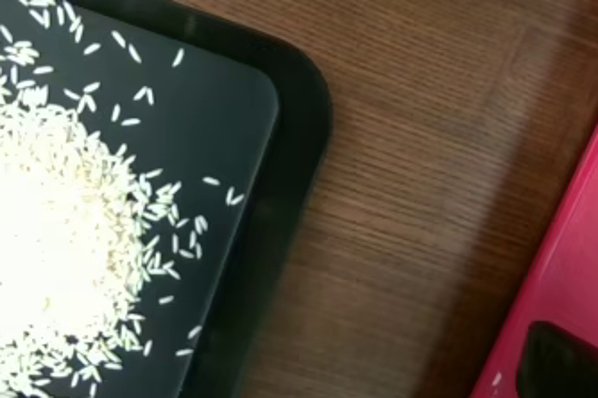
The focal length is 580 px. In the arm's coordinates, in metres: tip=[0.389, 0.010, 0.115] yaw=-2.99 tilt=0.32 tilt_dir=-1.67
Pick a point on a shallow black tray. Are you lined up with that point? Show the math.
Shallow black tray: pixel (290, 137)
Spot straight below the gripper: (213, 186)
Offset right in the picture ≈ 0.029 m
Offset up in the picture ≈ 0.019 m
Picture right, in the arm's axes = (cos(yaw), sin(yaw)) = (cos(-2.99), sin(-2.99)) = (-0.989, -0.151)
Picture up, in the arm's axes = (-sin(yaw), cos(yaw)) = (0.151, -0.989)
Move = offset right · picture right + offset up · picture up = 0.029 · (-0.989, -0.151) + 0.019 · (0.151, -0.989) = (-0.026, -0.023) m
Goal = tip + move = (0.389, 0.010) + (-0.026, -0.023) = (0.363, -0.013) m
Distance to move = √((-0.026)² + (-0.023)²) = 0.035 m
Lined up (within 0.02 m)? 0.035 ≥ 0.02, so no
